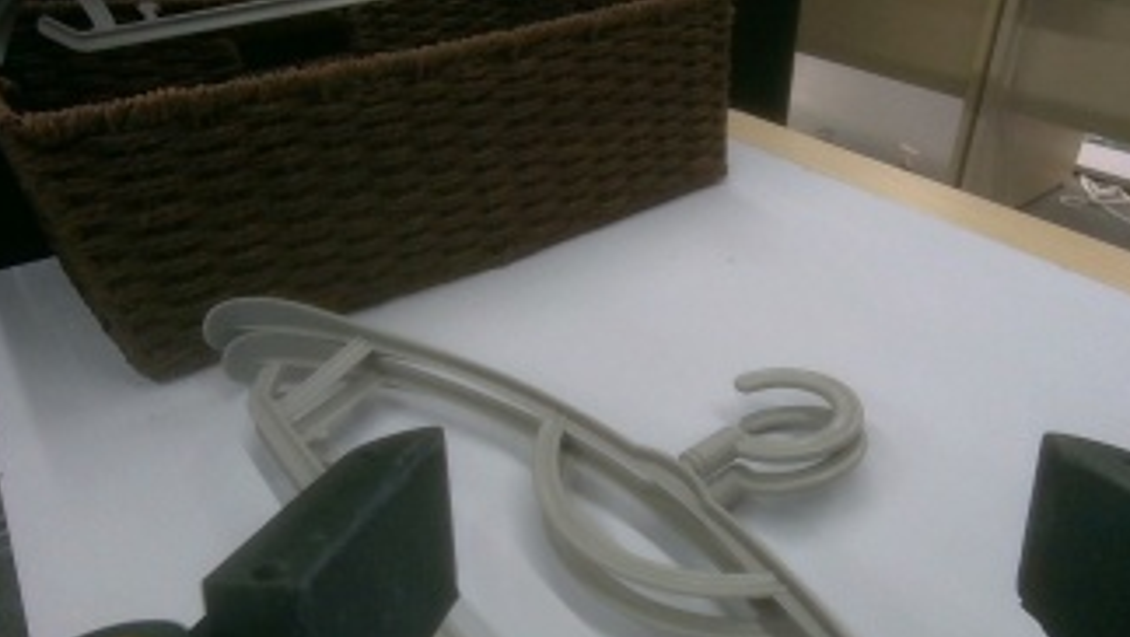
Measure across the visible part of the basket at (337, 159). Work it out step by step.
Physical size ~ 37.6 cm
Edge pixels: (26, 192), (722, 178)
Size in pixels = sqrt((722 - 26)**2 + (192 - 178)**2) = 696 px
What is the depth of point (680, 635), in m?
0.25
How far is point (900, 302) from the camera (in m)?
0.41
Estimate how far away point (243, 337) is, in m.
0.35
